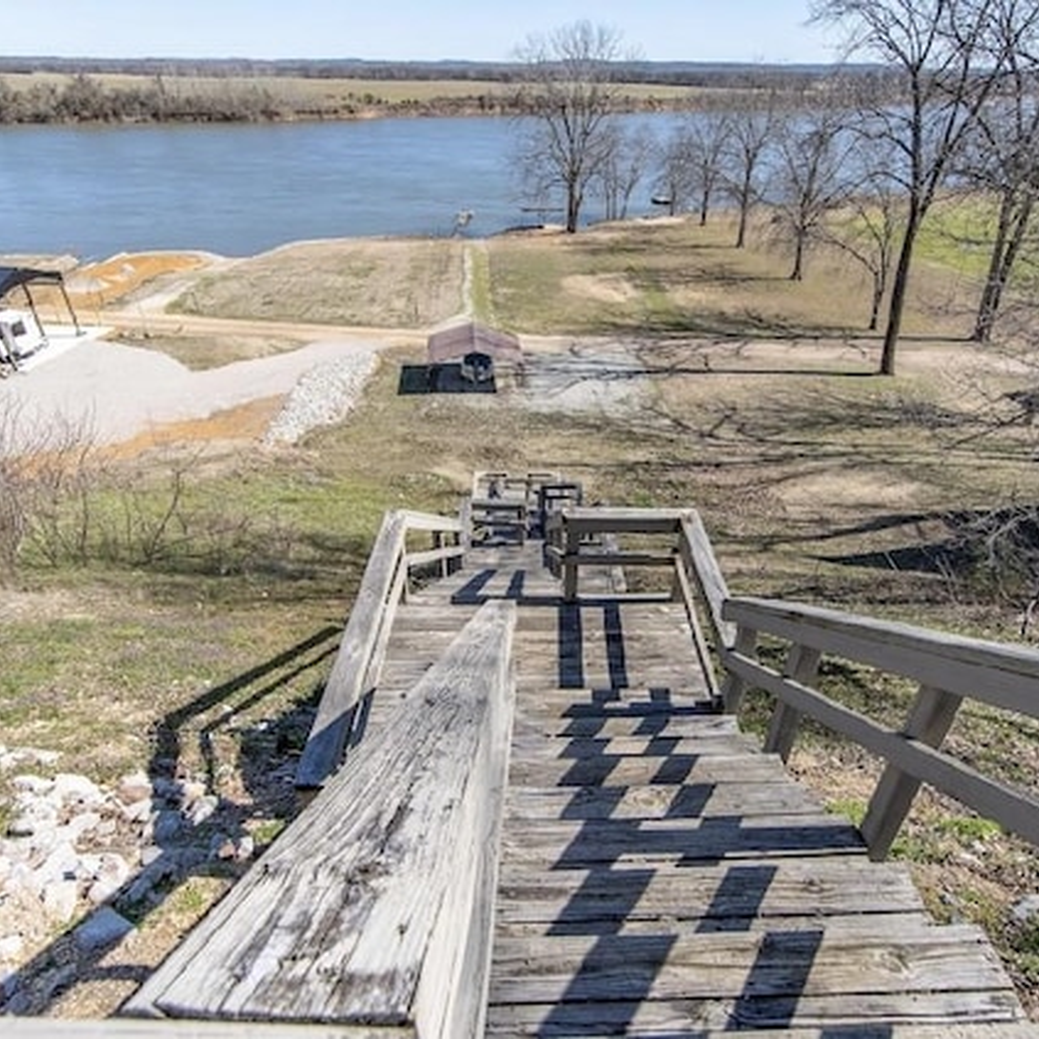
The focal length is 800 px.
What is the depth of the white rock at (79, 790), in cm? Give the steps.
Endpoints: (51, 792), (107, 795)
Actual size ~ 30.0 cm
Size in pixels = sqrt((107 - 51)**2 + (795 - 792)**2) = 56 px
Depth = focal length * actual size / size in pixels = 800 * 30.0 / 56 = 428.6 cm
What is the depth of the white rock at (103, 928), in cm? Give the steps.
Endpoints: (81, 949), (121, 913)
Actual size ~ 21.8 cm
Size in pixels = sqrt((121 - 81)**2 + (949 - 913)**2) = 54 px
Depth = focal length * actual size / size in pixels = 800 * 21.8 / 54 = 323.0 cm
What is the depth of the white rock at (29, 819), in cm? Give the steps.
Endpoints: (10, 822), (55, 822)
Actual size ~ 22.5 cm
Size in pixels = 55 - 10 = 45 px
Depth = focal length * actual size / size in pixels = 800 * 22.5 / 45 = 400.0 cm
